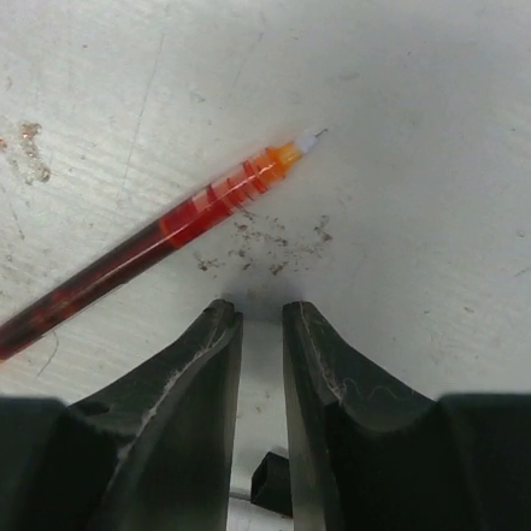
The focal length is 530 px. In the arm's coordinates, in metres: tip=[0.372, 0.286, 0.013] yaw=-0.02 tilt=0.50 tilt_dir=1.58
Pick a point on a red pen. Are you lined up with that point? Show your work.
Red pen: pixel (137, 248)
Where the gripper would land: (260, 304)
Error right in the picture ≈ -0.031 m
Error up in the picture ≈ 0.019 m
Picture right, in the arm's axes = (cos(yaw), sin(yaw)) = (cos(-0.02), sin(-0.02)) = (1.000, -0.020)
Picture up, in the arm's axes = (-sin(yaw), cos(yaw)) = (0.020, 1.000)
Move = error right × picture right + error up × picture up = -0.031 × (1.000, -0.020) + 0.019 × (0.020, 1.000) = (-0.031, 0.020) m
New position = tip + move = (0.372, 0.286) + (-0.031, 0.020) = (0.341, 0.306) m
Distance to move = √((-0.031)² + 0.020²) = 0.037 m
Lined up (within 0.02 m)? 0.037 ≥ 0.02, so no
